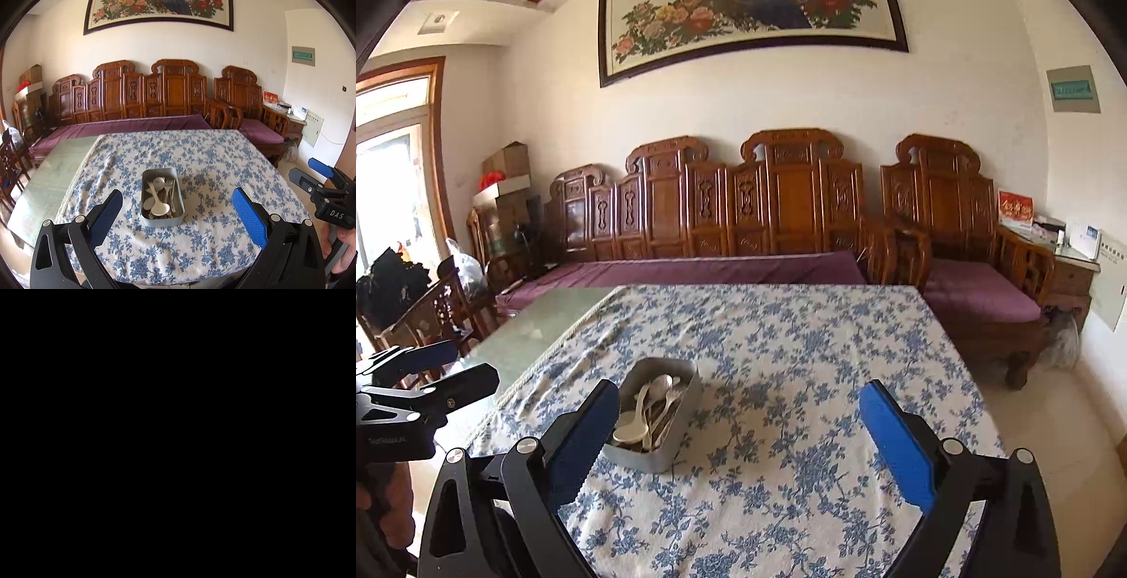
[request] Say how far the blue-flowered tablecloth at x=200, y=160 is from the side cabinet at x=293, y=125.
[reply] 1.51 metres
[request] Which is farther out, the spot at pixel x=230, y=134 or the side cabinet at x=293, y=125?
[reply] The side cabinet at x=293, y=125
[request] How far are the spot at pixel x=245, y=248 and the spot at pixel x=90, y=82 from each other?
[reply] 1.89 metres
